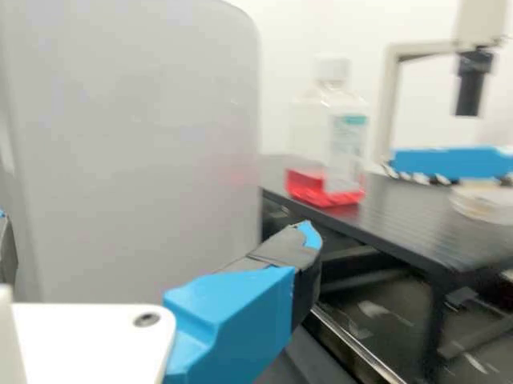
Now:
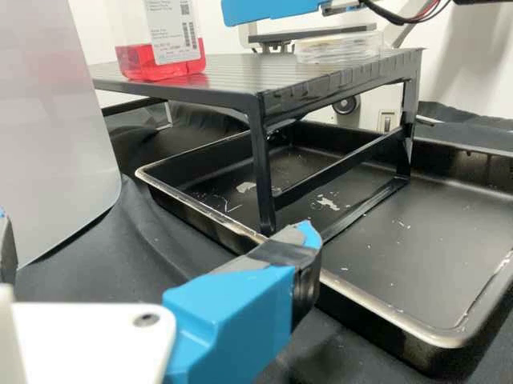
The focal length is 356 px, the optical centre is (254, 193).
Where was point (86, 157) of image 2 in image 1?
[239, 254]
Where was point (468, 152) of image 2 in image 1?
out of view
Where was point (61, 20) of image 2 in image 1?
[252, 145]
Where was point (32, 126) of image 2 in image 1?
[213, 227]
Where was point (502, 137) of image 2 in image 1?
out of view
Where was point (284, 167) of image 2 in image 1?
[410, 294]
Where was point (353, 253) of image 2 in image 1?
out of view
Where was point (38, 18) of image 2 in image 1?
[240, 144]
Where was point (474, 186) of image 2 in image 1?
out of view
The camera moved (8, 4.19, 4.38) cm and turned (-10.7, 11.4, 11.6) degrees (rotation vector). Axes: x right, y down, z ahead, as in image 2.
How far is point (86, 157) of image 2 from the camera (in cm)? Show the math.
Same point in image 1: (239, 254)
Lens distortion: small
Without the rotation = (239, 254) rotated by (10.7, -11.4, -11.6) degrees = (174, 197)
Disparity in x = 174 - 86 = 88 px
Pixels from centre = 174 - 254 = -80 px
Depth = (focal length × move right - pixels from centre × move ahead) / disparity = (356 × 8 - (-80) × 4.38) / 88 = (2848 - (-350.4)) / 88 = 3198.4 / 88 = 36.3 cm
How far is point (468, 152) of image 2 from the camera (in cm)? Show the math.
Same point in image 1: out of view, so can't triangulate
Estimated depth ≈ 36.9 cm
